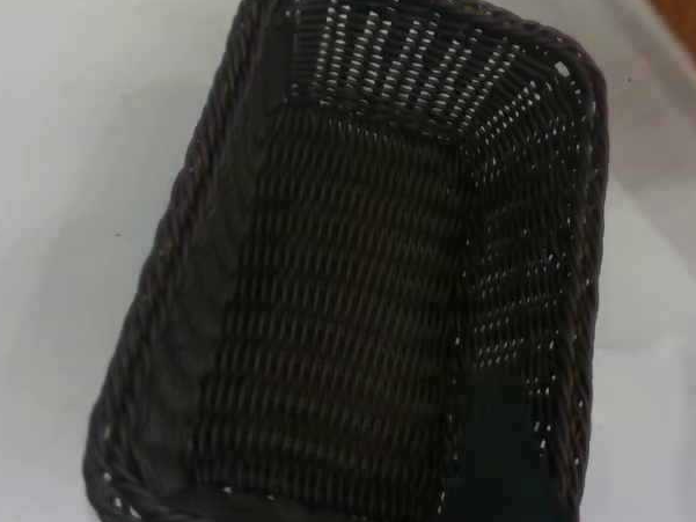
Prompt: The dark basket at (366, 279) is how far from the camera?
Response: about 41 centimetres

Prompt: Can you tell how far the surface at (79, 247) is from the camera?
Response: about 40 centimetres

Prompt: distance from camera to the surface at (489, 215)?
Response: about 43 centimetres

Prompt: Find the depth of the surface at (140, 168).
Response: about 42 centimetres

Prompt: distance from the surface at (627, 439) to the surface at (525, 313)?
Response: about 13 centimetres

